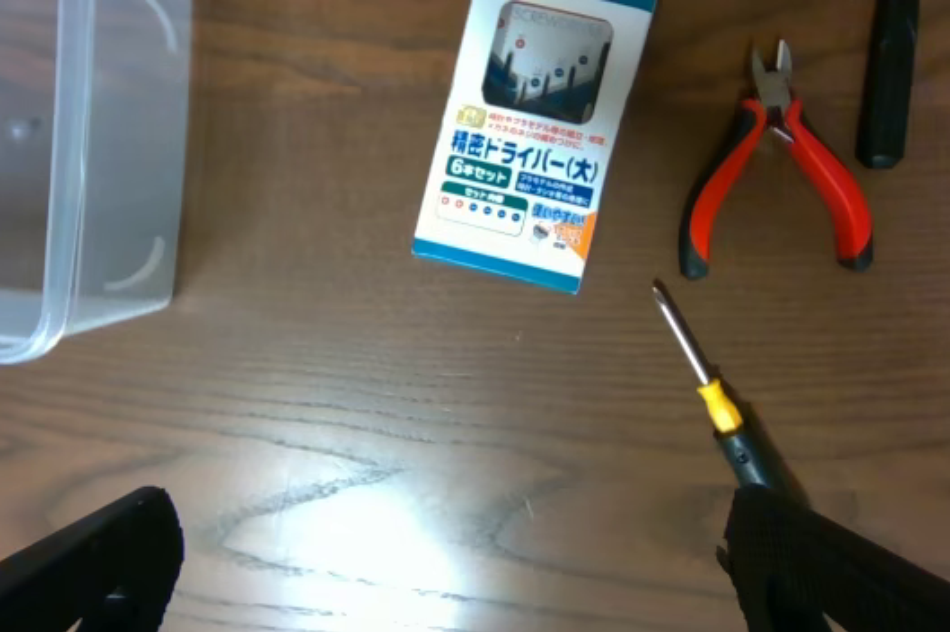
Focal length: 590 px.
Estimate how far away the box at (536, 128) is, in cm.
25.3
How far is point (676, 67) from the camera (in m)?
0.264
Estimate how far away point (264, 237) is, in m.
0.282
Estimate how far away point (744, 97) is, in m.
0.263
